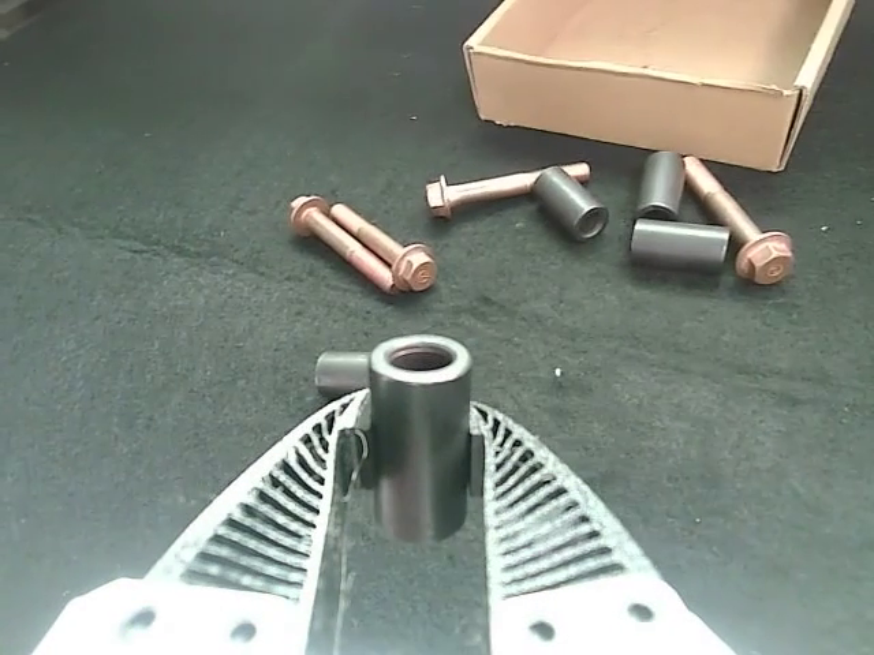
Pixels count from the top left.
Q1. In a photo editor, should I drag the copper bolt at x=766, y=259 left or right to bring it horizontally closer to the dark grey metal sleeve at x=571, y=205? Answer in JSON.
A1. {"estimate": "left"}

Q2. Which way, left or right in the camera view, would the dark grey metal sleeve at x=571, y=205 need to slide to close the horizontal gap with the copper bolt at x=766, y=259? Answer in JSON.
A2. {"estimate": "right"}

